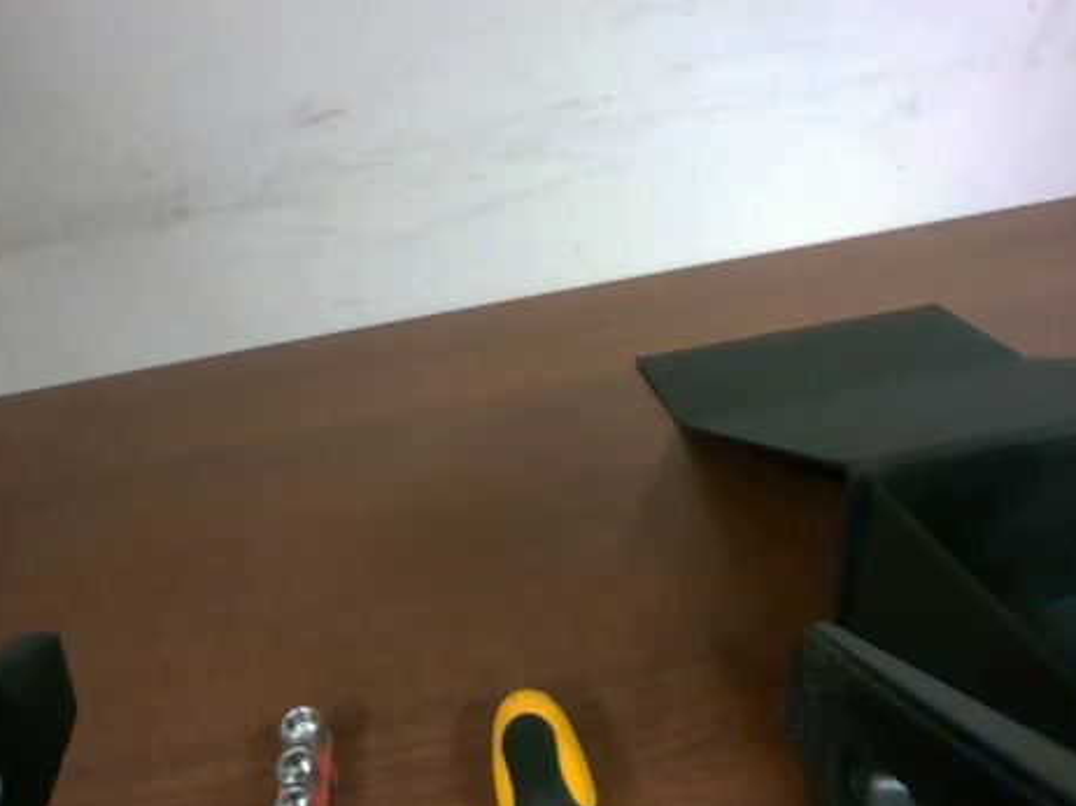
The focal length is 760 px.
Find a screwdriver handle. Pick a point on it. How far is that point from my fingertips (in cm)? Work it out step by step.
Where the fingertips would meet: pixel (426, 668), depth ≈ 9.5 cm
Screwdriver handle: pixel (541, 760), depth ≈ 23.5 cm
Ahead = object depth − fingertip depth = 23.5 − 9.5 = 14.0 cm
Right of the fingertips ≈ 3.4 cm
Down from the fingertips ≈ 7.9 cm
Total distance = √(ahead² + right² + down²) = √(14.0² + 3.4² + 7.9²) = 16.4 cm
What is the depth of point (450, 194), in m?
0.587
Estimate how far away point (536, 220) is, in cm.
60.3
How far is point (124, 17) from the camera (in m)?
0.512
